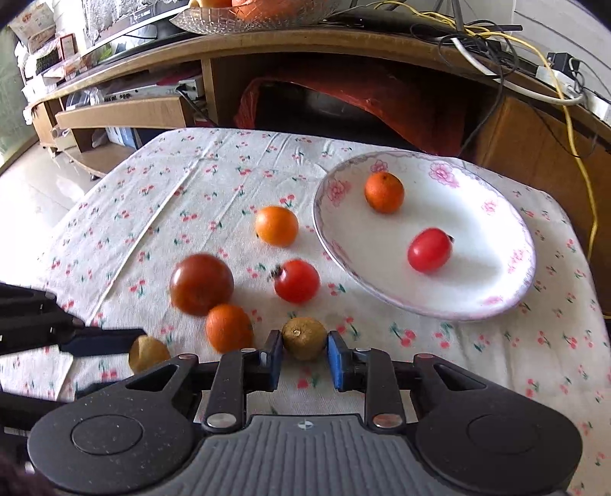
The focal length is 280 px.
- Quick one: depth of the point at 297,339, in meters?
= 0.134
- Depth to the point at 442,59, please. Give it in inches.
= 7.8
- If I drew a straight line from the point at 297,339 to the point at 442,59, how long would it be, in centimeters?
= 28.5
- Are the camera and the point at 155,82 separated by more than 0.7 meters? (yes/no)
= No.
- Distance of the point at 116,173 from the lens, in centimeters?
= 28.7
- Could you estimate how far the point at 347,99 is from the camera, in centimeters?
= 32.9
